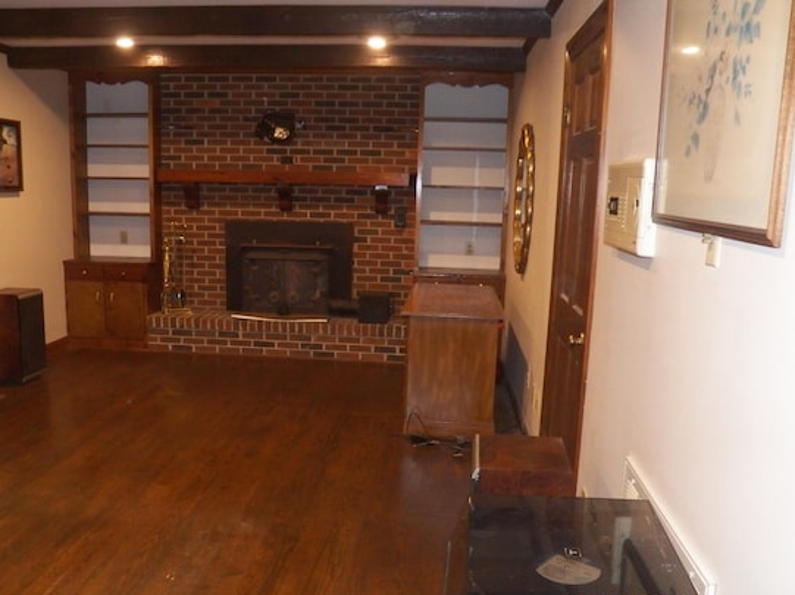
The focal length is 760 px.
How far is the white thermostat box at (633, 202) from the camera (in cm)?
204.7
